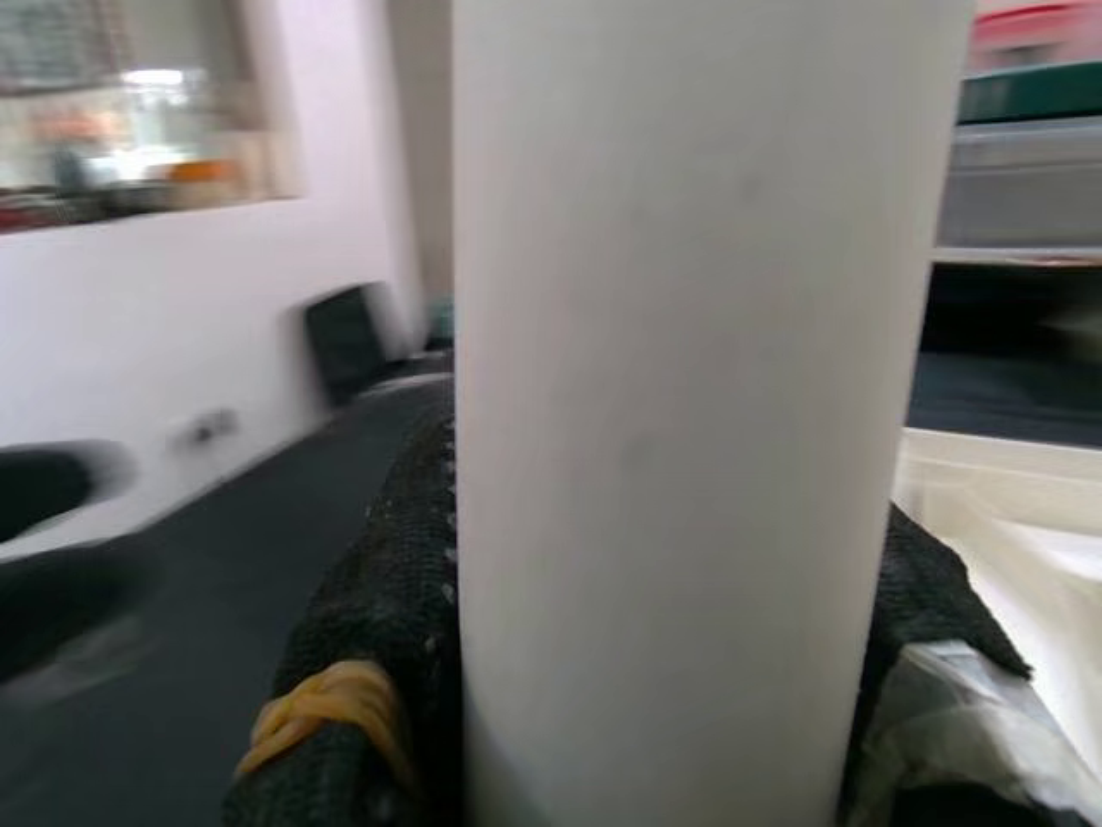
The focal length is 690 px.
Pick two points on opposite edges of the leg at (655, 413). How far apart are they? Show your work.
Actual size ≈ 3.9 cm
Opposite edges: (457, 413), (904, 413)
Size in pixels = 904 - 457 = 447 px
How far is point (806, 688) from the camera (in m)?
0.06
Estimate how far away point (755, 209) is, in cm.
5.2
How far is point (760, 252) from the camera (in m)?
0.05
